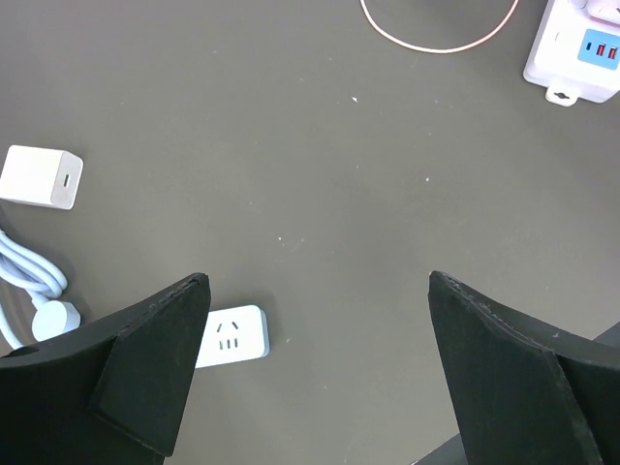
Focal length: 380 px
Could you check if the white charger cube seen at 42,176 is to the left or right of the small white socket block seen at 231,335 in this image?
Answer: left
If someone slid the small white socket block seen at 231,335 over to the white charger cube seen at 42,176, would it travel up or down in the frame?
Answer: up
